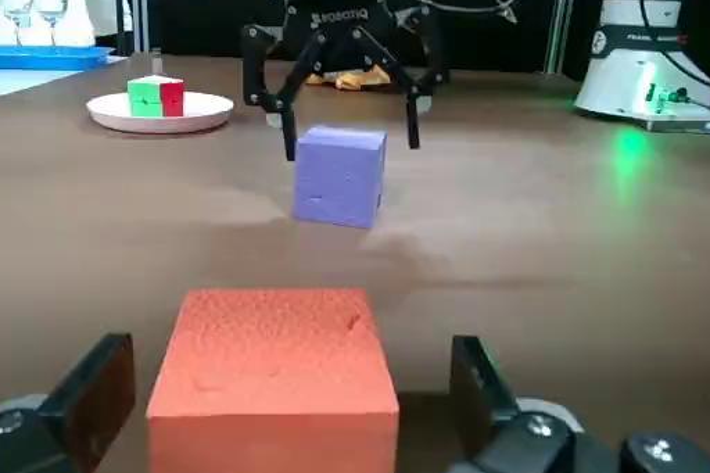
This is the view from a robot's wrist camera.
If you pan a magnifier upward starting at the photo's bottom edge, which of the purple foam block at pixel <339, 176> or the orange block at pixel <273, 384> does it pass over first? the orange block
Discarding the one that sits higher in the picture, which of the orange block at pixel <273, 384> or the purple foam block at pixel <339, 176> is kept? the orange block
